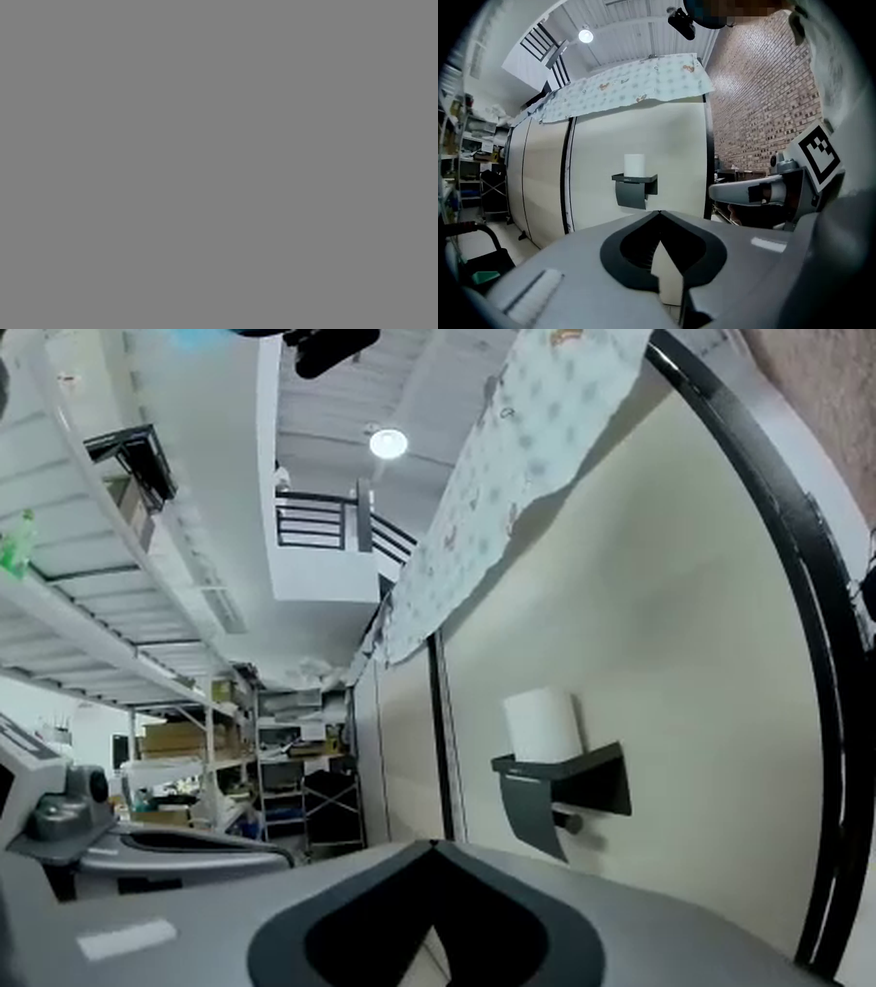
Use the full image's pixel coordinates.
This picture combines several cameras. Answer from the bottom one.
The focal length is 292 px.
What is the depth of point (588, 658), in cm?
37.8
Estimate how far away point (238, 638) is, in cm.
316.1
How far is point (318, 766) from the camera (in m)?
3.199
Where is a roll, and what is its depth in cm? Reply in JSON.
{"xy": [543, 726], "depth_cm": 36.7}
